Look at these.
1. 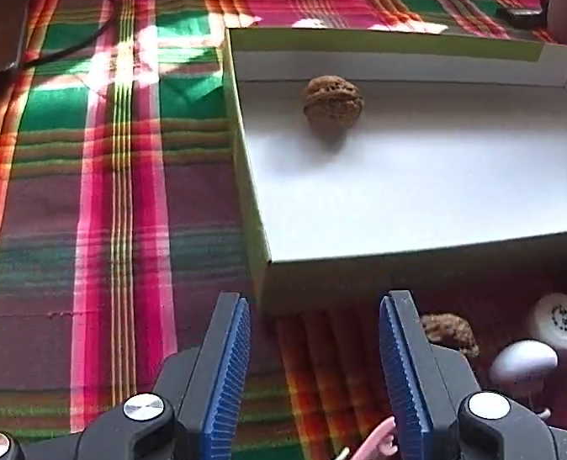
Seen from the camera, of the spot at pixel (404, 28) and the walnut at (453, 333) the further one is the spot at pixel (404, 28).
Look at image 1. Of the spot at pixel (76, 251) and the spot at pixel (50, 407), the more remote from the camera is the spot at pixel (76, 251).
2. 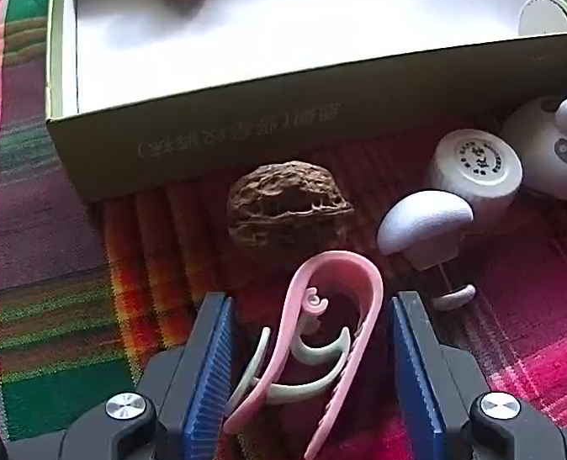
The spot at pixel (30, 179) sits 0.154m from the camera.
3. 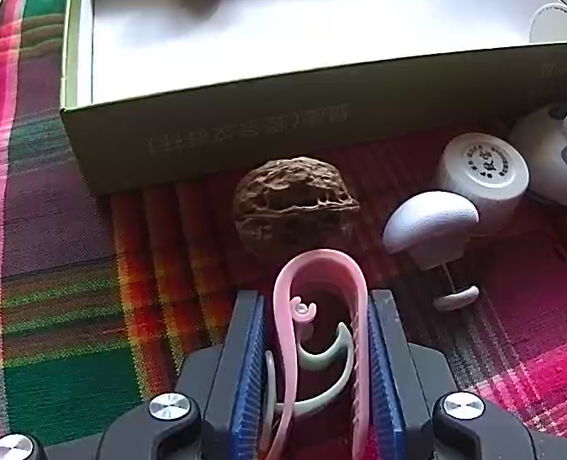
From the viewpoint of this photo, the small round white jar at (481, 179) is 0.136m away.
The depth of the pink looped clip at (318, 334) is 0.122m.
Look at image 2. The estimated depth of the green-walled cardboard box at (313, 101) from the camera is 0.140m.
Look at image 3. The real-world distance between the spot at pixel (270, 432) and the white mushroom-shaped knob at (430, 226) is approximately 0.062m.
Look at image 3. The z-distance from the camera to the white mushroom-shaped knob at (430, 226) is 0.124m.
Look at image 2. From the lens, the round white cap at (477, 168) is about 0.137m away.
